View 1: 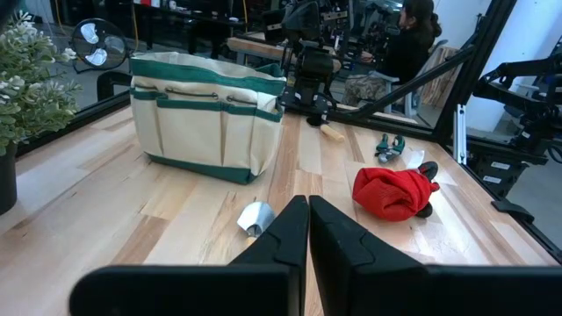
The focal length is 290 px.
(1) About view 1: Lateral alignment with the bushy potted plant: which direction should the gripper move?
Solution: Left.
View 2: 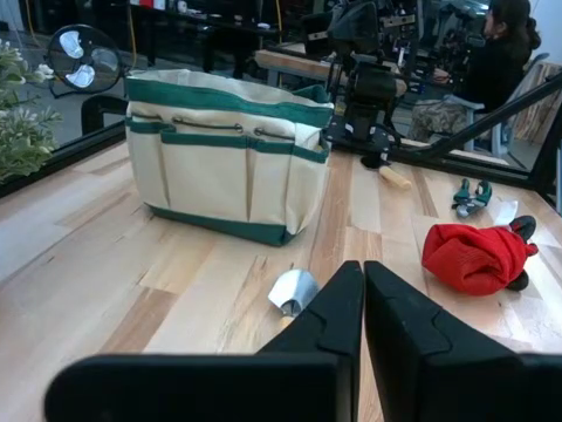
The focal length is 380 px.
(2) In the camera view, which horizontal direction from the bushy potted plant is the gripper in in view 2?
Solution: Right.
